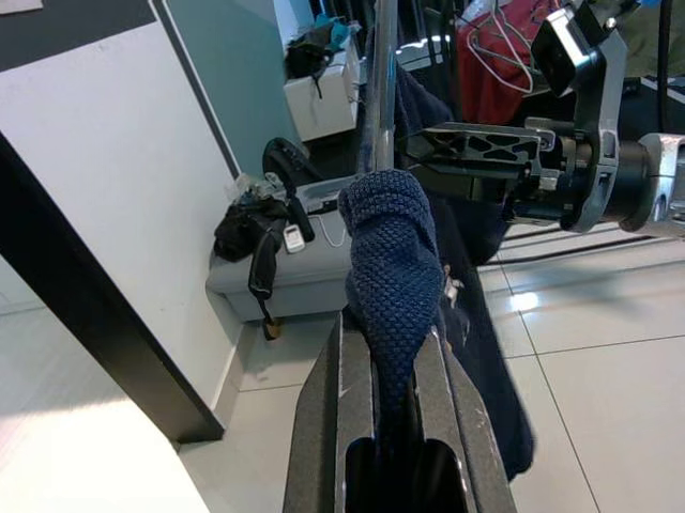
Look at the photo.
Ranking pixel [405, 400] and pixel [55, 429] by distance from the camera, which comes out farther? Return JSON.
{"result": "pixel [55, 429]"}

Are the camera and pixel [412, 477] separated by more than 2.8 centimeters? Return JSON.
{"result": true}

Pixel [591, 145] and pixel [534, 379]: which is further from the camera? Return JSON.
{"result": "pixel [534, 379]"}

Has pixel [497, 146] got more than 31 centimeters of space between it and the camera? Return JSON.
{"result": false}

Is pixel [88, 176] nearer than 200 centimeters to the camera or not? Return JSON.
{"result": true}

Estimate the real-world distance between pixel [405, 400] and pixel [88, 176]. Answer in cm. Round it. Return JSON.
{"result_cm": 102}

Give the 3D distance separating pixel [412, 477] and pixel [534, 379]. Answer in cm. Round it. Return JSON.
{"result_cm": 120}

